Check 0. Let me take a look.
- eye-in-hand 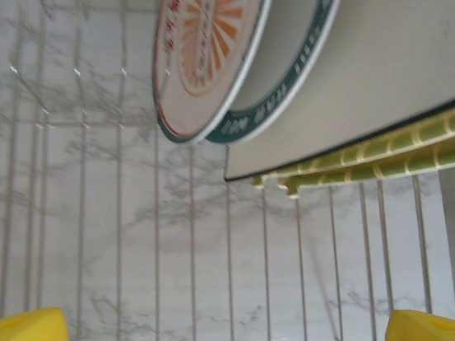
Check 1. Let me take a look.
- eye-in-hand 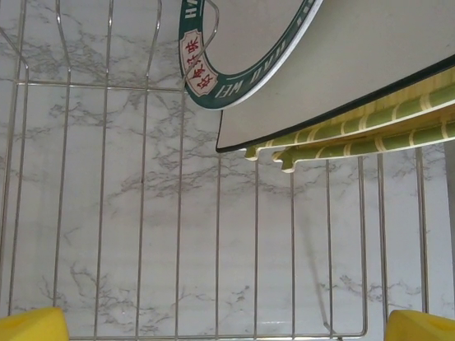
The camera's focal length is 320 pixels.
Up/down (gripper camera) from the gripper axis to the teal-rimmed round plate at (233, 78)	Up.
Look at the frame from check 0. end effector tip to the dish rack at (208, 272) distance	19.8 centimetres.
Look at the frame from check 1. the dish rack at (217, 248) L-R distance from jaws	Left: 0.8 centimetres.
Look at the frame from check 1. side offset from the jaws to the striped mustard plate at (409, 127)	Right: 10.5 centimetres.
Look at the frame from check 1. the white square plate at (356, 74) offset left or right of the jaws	Right: 6.2 centimetres.
